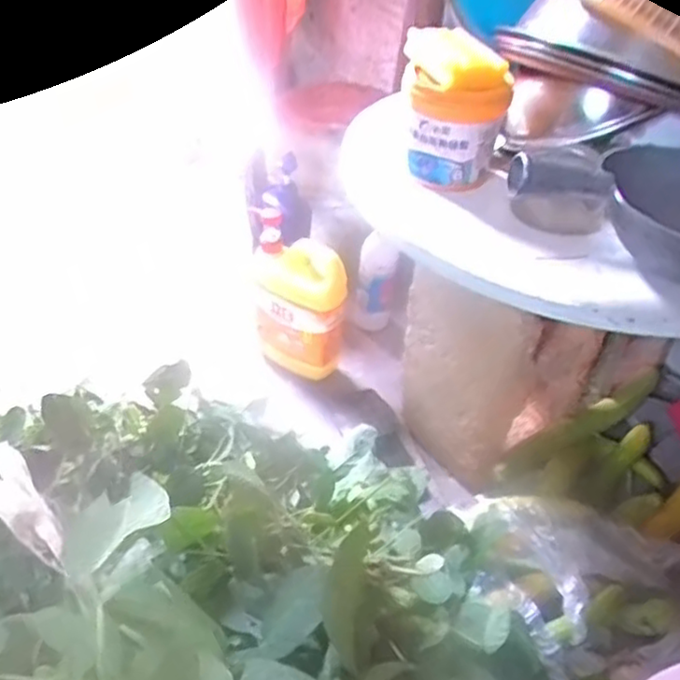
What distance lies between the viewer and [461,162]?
817 millimetres

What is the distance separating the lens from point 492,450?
942 millimetres

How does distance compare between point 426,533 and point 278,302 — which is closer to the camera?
point 426,533

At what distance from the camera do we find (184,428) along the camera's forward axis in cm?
88.0

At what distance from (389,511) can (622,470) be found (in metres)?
0.36

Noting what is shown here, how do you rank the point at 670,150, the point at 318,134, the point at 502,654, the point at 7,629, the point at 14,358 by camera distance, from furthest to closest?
1. the point at 318,134
2. the point at 14,358
3. the point at 670,150
4. the point at 502,654
5. the point at 7,629

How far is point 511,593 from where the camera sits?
0.74 m

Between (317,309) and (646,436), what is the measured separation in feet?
1.72

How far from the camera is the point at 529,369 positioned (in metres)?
0.85

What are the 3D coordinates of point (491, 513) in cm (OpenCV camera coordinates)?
(17.4, 19.9, 81.0)

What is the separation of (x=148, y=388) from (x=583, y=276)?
23.28 inches

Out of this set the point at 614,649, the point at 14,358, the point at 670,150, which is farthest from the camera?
the point at 14,358

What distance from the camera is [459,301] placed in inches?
35.03

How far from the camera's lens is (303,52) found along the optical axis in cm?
214.2

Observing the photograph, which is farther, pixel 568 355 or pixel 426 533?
pixel 568 355

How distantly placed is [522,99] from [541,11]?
12.7 centimetres

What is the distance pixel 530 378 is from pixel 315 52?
1570 mm

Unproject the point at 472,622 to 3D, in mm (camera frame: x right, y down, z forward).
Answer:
(133, 284, 709)

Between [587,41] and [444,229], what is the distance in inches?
13.04

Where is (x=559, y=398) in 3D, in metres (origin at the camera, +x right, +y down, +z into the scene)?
(0.312, 0.083, 1.005)

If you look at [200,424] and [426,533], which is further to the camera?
[200,424]

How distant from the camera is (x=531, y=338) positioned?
84.9cm

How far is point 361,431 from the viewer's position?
1037 mm
